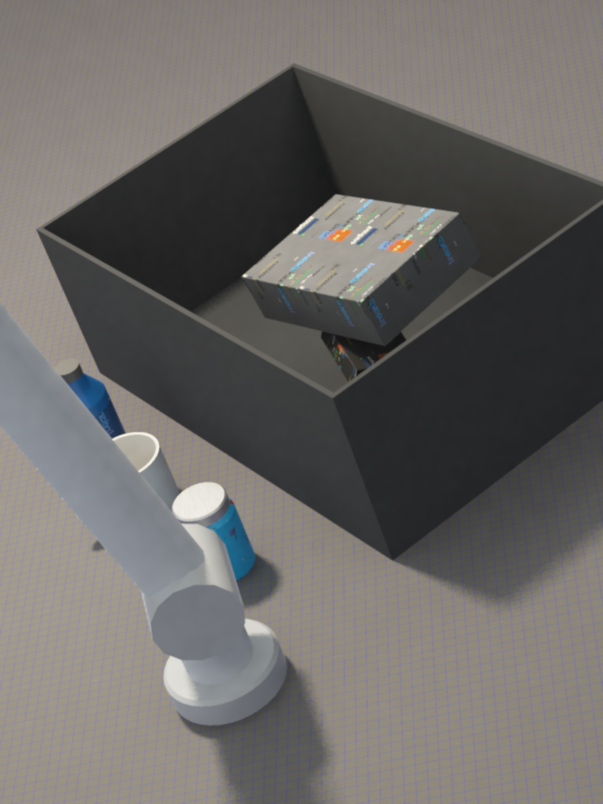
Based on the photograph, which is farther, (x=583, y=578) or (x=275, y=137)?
(x=275, y=137)

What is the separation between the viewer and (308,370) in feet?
8.50

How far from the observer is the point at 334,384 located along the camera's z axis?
2552 mm

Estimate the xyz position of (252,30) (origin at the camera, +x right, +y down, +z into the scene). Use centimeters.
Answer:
(-7.5, -56.9, 335.2)

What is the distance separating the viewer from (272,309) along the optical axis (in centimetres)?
244.3

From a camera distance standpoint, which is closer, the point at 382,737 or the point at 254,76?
the point at 382,737

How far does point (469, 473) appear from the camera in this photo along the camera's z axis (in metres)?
2.30

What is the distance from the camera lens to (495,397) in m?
2.29

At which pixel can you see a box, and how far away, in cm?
(362, 268), 232.6 cm

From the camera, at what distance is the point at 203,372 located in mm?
2414

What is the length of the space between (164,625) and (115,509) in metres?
0.14

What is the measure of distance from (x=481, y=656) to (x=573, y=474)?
268mm

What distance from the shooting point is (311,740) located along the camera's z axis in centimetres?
210.8

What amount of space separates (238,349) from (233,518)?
177mm

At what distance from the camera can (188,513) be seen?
7.485 feet

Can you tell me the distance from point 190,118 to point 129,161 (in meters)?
0.12

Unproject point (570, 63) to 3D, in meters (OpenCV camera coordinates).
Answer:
(0.366, -0.460, 2.980)

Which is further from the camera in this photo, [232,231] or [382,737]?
[232,231]
